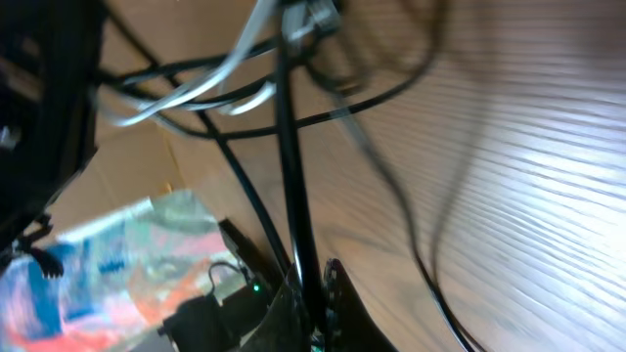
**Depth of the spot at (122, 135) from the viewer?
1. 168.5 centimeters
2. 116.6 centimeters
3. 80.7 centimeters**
3

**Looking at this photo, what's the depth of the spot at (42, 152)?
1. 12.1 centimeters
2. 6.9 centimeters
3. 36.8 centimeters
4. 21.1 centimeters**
1

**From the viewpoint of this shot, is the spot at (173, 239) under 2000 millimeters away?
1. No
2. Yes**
2

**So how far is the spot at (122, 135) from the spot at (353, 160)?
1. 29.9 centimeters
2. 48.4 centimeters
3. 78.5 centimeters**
3

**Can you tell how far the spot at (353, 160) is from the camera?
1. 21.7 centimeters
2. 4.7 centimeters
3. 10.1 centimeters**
1

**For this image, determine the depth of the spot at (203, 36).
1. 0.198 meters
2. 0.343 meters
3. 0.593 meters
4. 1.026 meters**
2

